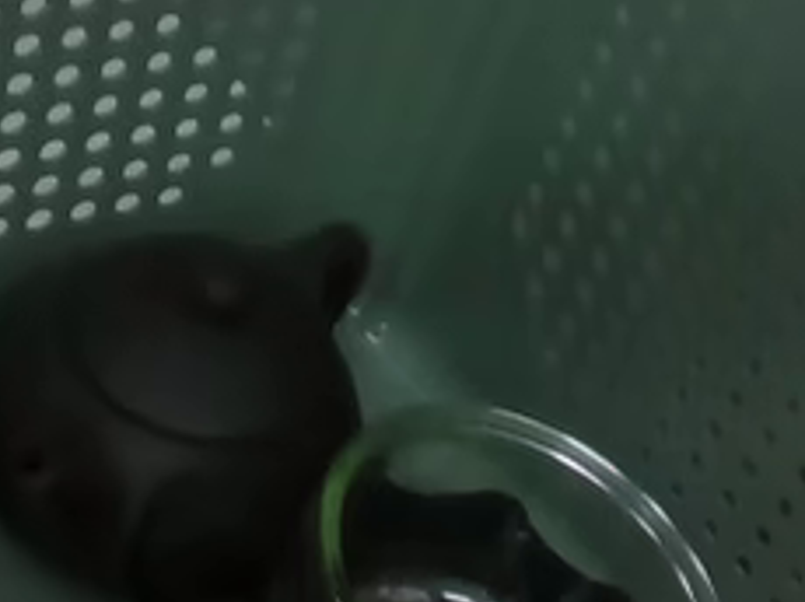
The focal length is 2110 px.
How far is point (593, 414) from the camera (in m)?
0.444
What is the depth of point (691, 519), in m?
0.425
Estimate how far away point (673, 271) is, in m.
0.415
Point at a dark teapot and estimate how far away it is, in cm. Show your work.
Pixel: (162, 407)
Edge pixels: (71, 569), (237, 245)
Apparent size = √((237 − 71)² + (569 − 245)²) = 364 px
Real size ≈ 7.1 cm
Distance from the camera = focal length × real size / apparent size = 2110 × 7.1 / 364 = 41.2 cm
